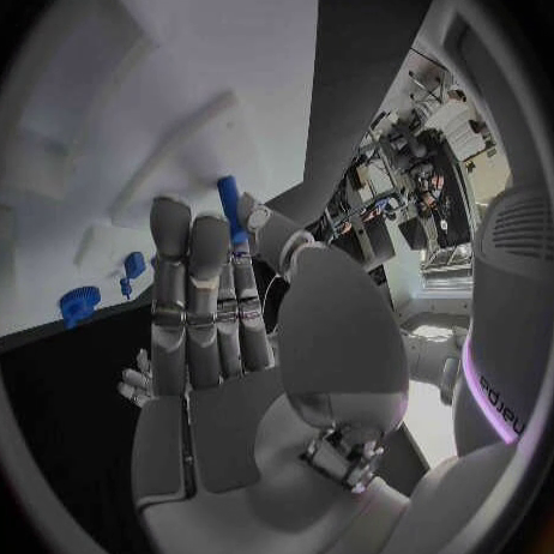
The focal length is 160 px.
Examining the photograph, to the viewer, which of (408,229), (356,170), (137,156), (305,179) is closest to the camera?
(137,156)

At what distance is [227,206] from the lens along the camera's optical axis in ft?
0.404

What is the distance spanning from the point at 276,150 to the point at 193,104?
8.8cm

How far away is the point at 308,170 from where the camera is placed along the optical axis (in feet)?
0.683

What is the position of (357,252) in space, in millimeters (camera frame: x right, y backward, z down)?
(651, -1202, -157)

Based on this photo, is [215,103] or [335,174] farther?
[335,174]

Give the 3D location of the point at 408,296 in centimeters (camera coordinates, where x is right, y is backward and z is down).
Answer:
(283.9, -282.6, 34.5)

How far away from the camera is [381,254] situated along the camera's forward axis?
113.5cm

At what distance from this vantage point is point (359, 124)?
0.459 ft

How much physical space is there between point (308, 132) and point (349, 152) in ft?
0.360

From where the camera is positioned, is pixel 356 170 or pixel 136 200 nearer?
pixel 136 200

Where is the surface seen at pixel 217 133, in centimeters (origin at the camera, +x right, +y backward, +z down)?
(-3.7, -8.3, -7.3)

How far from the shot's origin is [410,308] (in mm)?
2822

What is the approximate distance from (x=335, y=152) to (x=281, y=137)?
111 mm

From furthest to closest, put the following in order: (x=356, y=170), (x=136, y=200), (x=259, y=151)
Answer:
(x=356, y=170) > (x=259, y=151) > (x=136, y=200)

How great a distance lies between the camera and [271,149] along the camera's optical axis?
127mm

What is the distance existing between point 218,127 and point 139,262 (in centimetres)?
13.2

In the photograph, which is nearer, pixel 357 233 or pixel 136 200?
pixel 136 200

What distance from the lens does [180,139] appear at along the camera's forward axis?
71 millimetres

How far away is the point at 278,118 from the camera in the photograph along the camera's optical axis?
0.316 feet

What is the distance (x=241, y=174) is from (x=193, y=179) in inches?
1.87

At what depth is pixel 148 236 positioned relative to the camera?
132mm

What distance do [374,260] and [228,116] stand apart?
4.470 feet
